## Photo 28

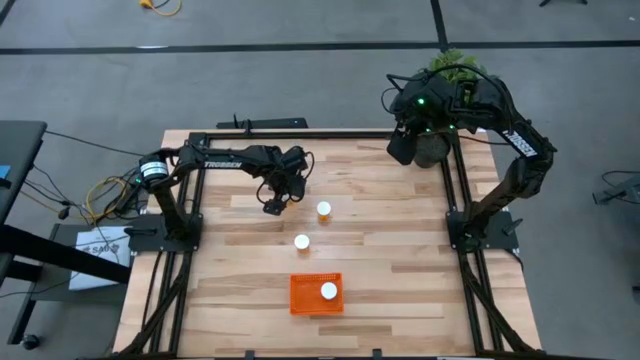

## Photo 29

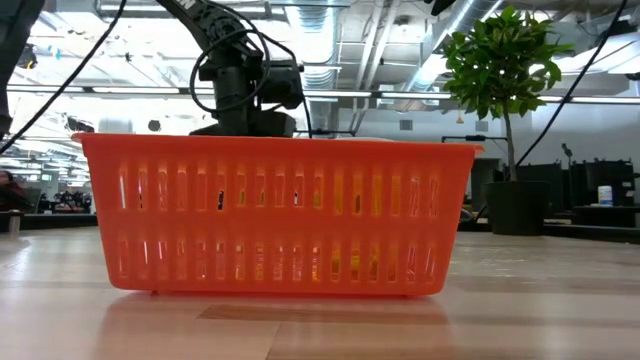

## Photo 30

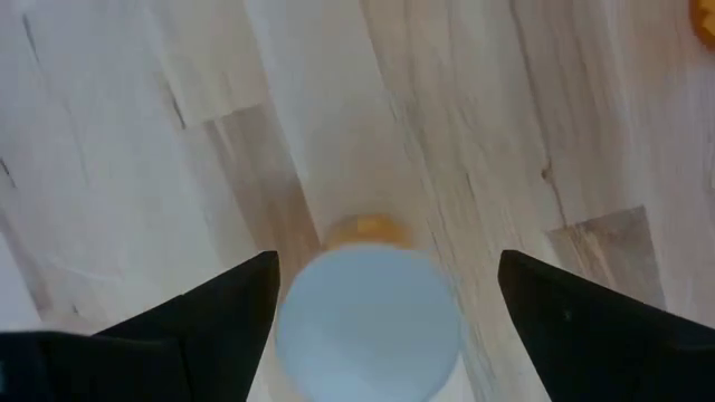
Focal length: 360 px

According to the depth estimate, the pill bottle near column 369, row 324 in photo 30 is 8.6 centimeters from the camera.
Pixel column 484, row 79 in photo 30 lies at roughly 14.1 centimeters from the camera.
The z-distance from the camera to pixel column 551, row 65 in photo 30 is 13.9 centimeters.
